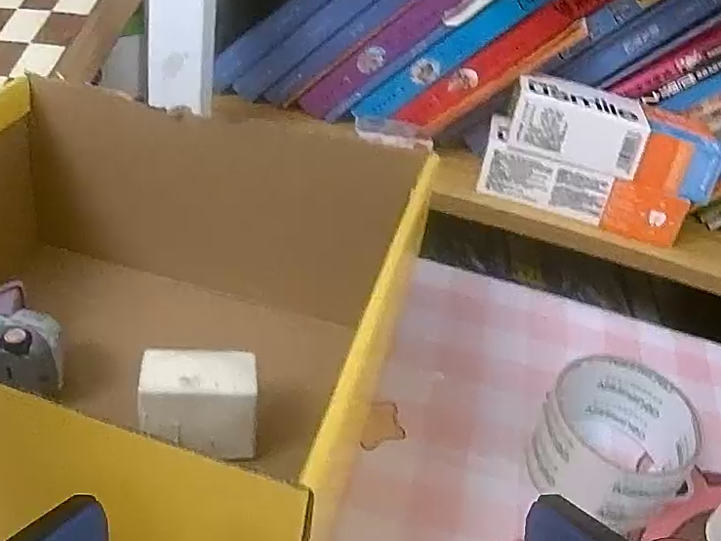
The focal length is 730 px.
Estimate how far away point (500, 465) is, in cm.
35.2
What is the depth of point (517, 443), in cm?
36.4
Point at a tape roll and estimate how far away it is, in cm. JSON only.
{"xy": [642, 428], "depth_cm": 36.7}
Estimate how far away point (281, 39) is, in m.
0.511
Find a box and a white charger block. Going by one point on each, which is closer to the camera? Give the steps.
Box: at (236, 228), depth ≈ 39.7 cm
White charger block: at (192, 396), depth ≈ 30.7 cm
Compare the depths: 30.7 < 39.7
Closer: white charger block
